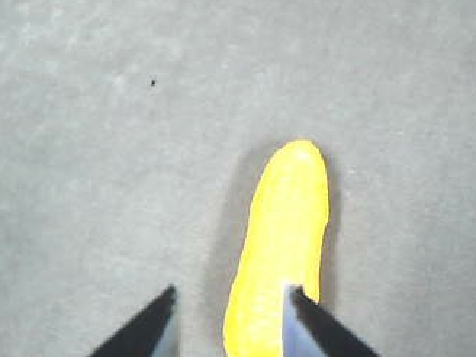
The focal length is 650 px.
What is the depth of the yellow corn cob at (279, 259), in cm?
32.9
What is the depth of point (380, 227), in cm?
37.2
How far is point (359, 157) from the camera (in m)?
0.394
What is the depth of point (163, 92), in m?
0.419
